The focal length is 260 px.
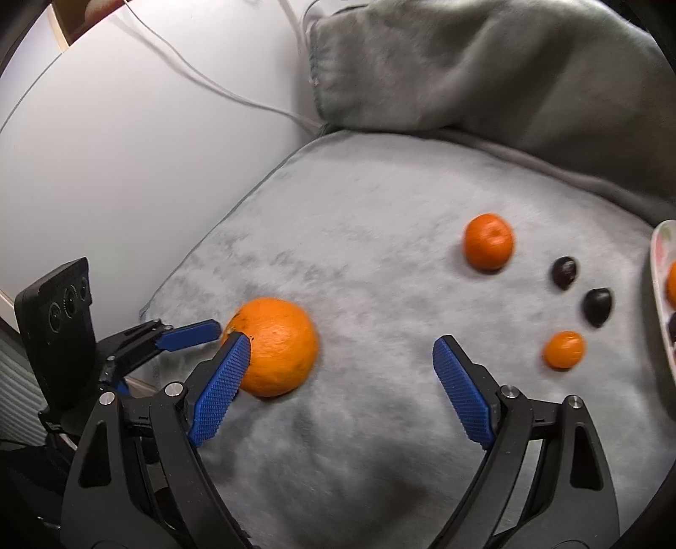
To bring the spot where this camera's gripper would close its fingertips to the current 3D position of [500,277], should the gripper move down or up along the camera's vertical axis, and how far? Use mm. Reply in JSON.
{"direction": "up", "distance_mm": 29}

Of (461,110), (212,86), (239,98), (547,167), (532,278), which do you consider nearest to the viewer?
(532,278)

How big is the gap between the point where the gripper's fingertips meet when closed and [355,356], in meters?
0.049

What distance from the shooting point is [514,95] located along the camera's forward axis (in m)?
0.172

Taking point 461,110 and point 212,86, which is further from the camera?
point 212,86

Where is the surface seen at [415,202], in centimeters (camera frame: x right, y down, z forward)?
(7.2, -6.2, 23.7)

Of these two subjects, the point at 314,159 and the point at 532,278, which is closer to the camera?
the point at 532,278

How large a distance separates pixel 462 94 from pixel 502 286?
199 millimetres

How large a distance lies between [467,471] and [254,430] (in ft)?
0.479

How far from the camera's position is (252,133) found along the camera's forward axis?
1.110ft

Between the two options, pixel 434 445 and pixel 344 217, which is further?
pixel 344 217

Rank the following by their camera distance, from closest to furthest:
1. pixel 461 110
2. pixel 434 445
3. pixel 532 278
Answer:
pixel 434 445, pixel 532 278, pixel 461 110

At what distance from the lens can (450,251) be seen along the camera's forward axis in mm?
193

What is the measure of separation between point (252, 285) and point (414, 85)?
287mm

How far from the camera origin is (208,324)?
19.1 centimetres

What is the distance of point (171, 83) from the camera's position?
219 millimetres

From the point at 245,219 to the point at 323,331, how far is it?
0.208m

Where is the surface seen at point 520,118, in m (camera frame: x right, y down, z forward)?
(0.190, -0.157, 0.191)

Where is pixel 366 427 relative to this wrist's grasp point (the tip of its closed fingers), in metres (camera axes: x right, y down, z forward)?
(0.015, 0.062, 0.008)

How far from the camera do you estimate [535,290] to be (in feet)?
0.482

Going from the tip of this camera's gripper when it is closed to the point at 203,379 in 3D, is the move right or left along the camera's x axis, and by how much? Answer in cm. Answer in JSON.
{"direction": "left", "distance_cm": 4.8}

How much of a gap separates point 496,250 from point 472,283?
1.20 inches

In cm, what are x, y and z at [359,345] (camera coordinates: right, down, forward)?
(1.4, 5.5, 17.4)

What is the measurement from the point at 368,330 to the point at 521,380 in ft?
0.368

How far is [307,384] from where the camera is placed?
0.551ft

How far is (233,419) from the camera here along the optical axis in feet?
0.546

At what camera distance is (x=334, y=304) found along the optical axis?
0.202m
